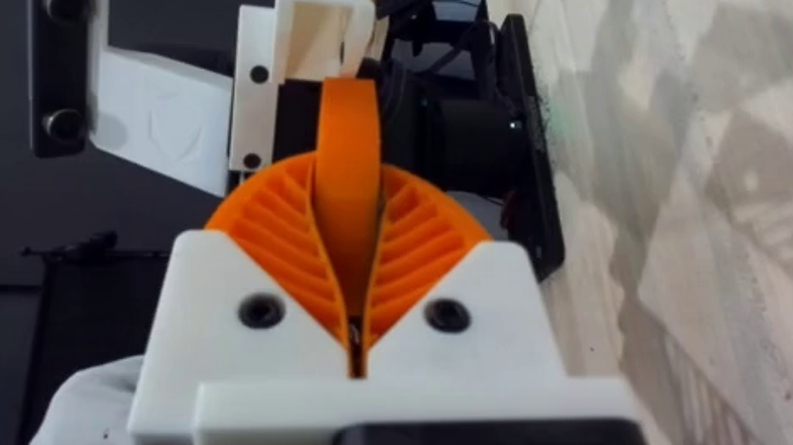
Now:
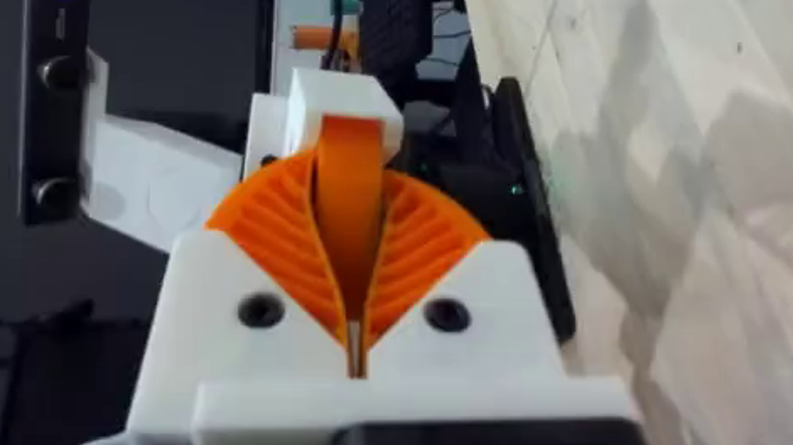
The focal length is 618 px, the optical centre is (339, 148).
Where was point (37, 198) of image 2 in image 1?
[47, 129]
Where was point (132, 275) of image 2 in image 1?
[150, 204]
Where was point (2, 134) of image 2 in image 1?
[23, 72]
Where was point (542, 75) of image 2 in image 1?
[545, 11]
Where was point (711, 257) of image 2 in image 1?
[689, 186]
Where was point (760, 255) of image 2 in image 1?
[732, 183]
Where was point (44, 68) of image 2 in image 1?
out of view
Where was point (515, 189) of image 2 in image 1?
[514, 125]
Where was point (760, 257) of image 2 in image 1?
[732, 184]
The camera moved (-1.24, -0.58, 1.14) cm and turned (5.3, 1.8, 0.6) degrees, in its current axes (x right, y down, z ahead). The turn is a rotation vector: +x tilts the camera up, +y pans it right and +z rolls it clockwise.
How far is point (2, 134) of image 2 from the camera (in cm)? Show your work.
Match in image 1: (23, 72)
Lens distortion: small
Corrected for the turn = (23, 72) rotated by (-5.3, -1.8, -0.6) degrees = (0, 132)
Shift in x = 0 - 2 = -2 px, too small to triangulate
Depth ≈ 244.2 cm
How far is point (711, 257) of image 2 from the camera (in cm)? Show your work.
Match in image 1: (689, 186)
Lens distortion: small
Corrected for the turn = (689, 186) rotated by (-5.3, -1.8, -0.6) degrees = (668, 239)
Shift in x = 668 - 711 = -43 px
Pixels from centre = 668 - 339 = 329 px
Depth = (focal length * move right - pixels from centre * move ahead) / shift = (618 * (-1.24) - 329 * 1.14) / (-43) = (-766.32 - 375.06) / (-43) = -1141.38 / (-43) = 26.5 cm
